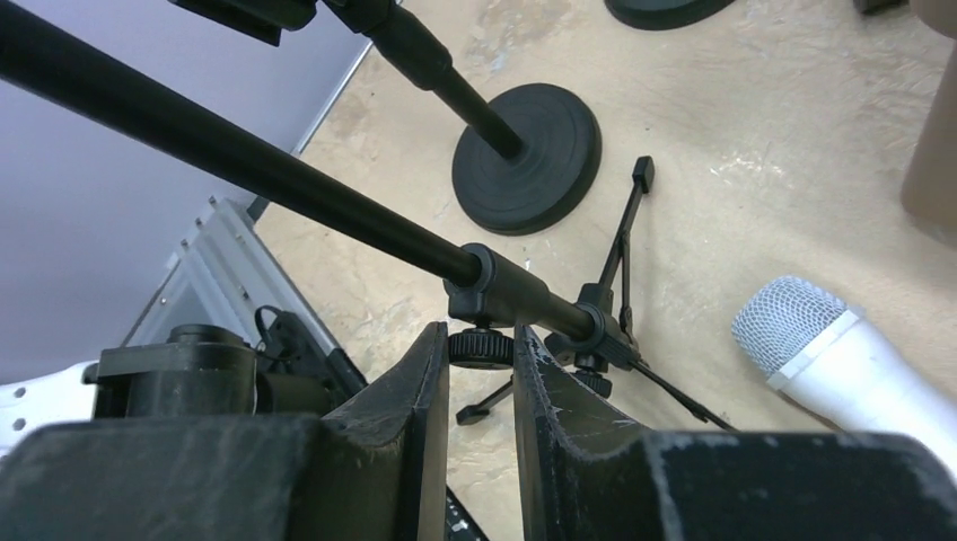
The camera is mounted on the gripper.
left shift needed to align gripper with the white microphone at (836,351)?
Nope.
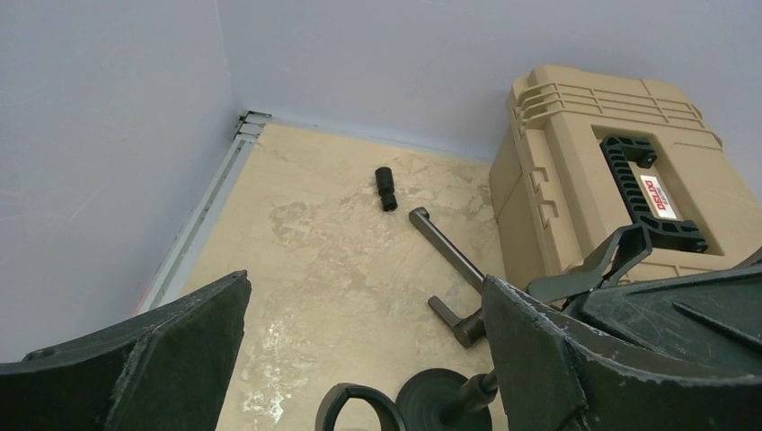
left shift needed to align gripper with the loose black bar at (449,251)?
Nope.
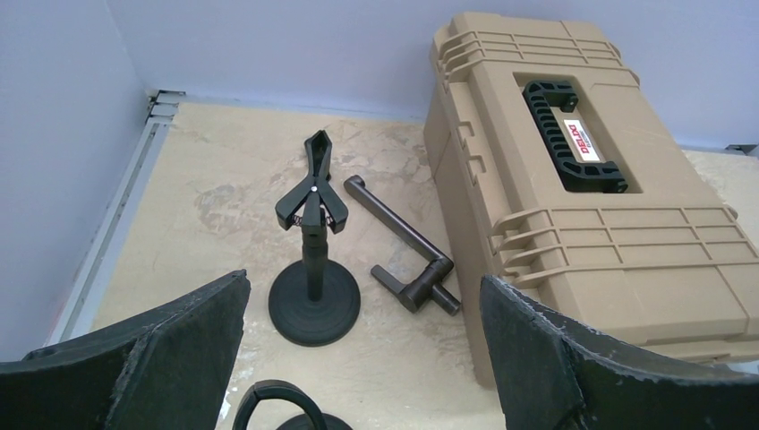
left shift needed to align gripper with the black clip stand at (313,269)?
Yep.
